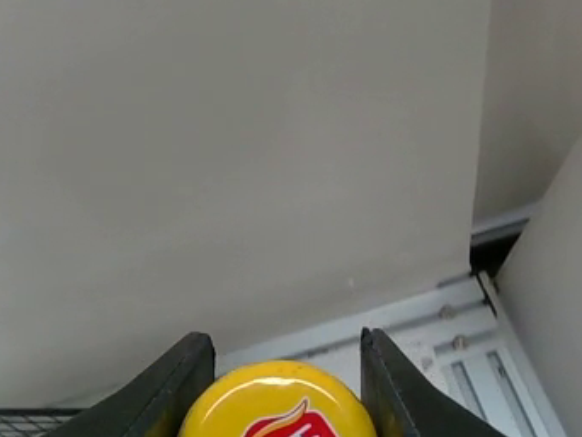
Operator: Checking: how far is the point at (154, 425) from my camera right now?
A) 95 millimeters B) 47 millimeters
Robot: A
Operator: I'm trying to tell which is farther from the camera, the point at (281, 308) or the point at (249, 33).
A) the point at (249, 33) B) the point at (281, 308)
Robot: B
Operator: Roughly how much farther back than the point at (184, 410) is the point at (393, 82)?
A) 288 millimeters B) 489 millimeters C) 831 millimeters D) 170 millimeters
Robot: A
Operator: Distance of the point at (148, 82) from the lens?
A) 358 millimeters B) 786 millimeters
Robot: A
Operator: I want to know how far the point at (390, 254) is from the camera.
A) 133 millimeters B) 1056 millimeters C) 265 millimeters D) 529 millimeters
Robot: D
